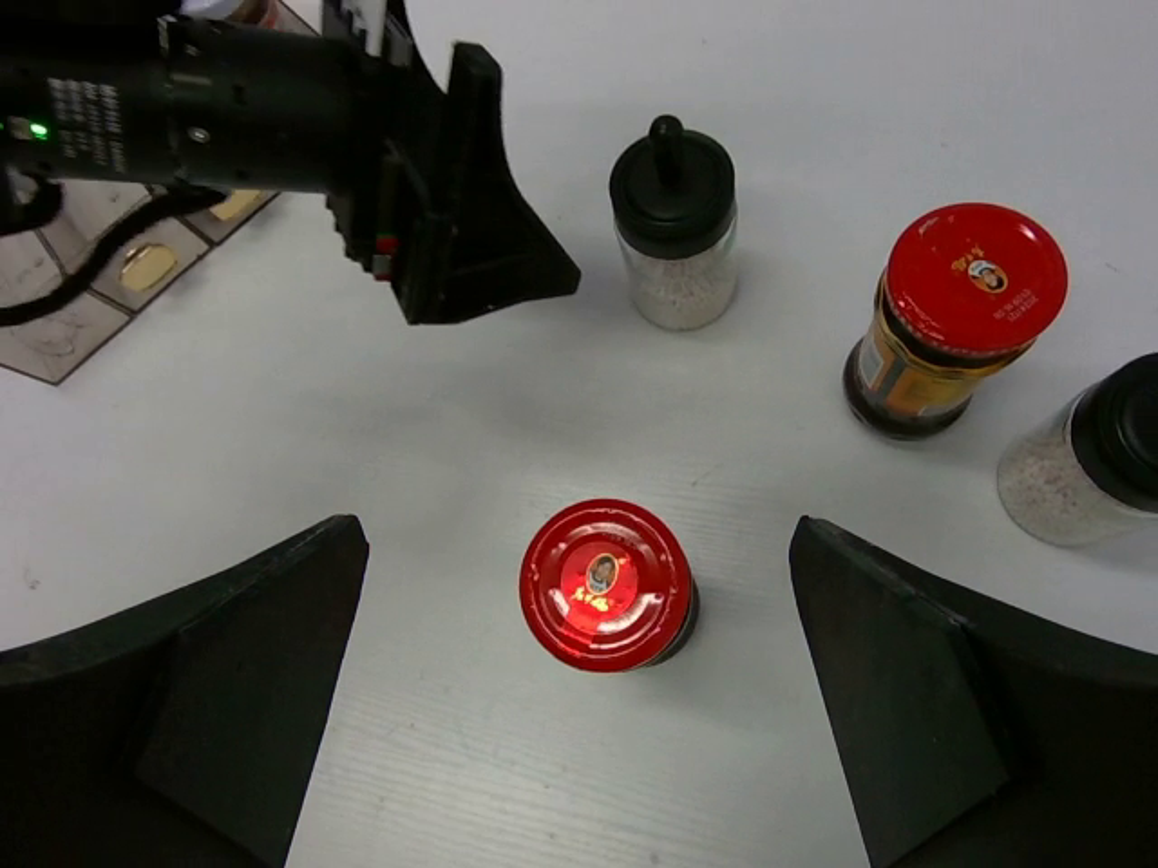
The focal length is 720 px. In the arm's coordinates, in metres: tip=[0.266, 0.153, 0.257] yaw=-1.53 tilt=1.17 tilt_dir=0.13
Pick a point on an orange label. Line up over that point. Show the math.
Orange label: pixel (914, 382)
Going straight down, the gripper lands at: (641, 585)
Offset right in the image ≈ 0.119 m
Offset up in the image ≈ 0.092 m
Image right, in the arm's axes = (cos(yaw), sin(yaw)) = (cos(-1.53), sin(-1.53)) = (0.041, -0.999)
Image up, in the arm's axes = (-sin(yaw), cos(yaw)) = (0.999, 0.041)
Move = offset right · image right + offset up · image up = 0.119 · (0.041, -0.999) + 0.092 · (0.999, 0.041) = (0.097, -0.115) m
Goal = tip + move = (0.266, 0.153) + (0.097, -0.115) = (0.363, 0.038) m
Length of the move = √(0.097² + (-0.115)²) = 0.150 m
Lined up before moving (within 0.02 m)? 0.150 ≥ 0.02, so no
